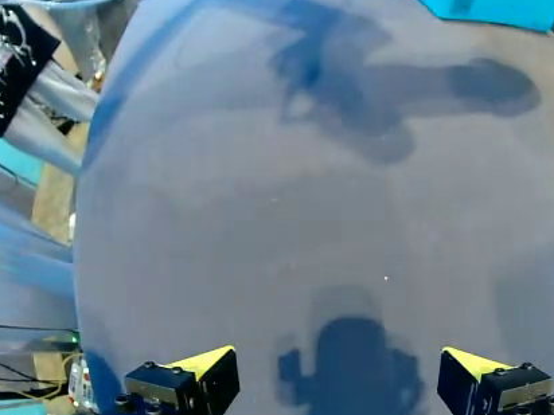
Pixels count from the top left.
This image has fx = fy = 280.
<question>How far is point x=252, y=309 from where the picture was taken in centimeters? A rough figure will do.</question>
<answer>Approximately 25 centimetres.</answer>
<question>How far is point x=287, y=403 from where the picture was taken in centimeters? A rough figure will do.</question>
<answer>Approximately 21 centimetres.</answer>
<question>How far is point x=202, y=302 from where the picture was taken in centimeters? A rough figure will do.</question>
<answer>Approximately 27 centimetres.</answer>
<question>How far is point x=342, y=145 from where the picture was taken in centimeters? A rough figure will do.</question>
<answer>Approximately 29 centimetres.</answer>
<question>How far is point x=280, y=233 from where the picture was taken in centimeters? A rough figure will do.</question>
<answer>Approximately 27 centimetres.</answer>
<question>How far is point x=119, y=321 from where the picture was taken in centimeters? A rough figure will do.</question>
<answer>Approximately 29 centimetres.</answer>
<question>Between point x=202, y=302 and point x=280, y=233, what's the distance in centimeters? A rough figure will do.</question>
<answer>Approximately 11 centimetres.</answer>
